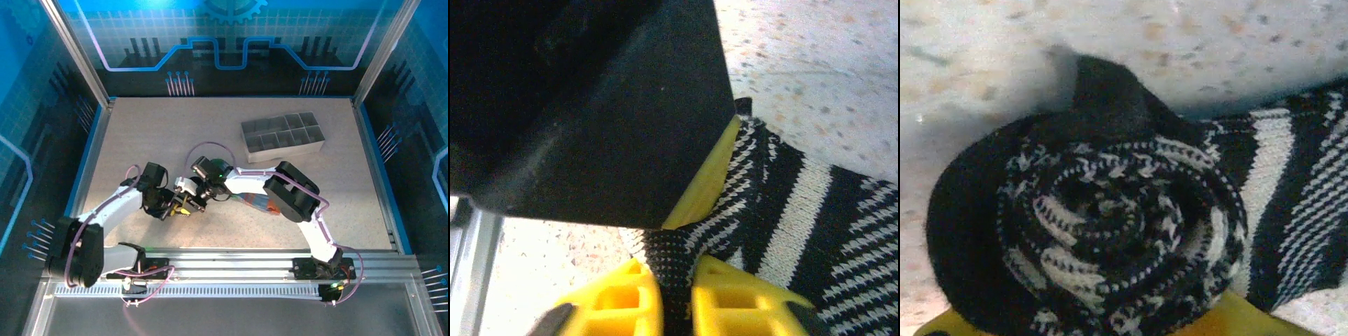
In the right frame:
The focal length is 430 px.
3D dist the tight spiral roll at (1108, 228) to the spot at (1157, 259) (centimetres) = 0.9
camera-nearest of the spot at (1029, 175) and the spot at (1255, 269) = spot at (1029, 175)
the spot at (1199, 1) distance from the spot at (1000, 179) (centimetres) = 4.9
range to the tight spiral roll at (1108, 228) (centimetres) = 6.7
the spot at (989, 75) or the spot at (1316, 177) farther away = spot at (1316, 177)
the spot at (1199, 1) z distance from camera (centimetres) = 8.0
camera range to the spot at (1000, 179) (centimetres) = 7.2
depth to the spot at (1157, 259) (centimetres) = 6.6
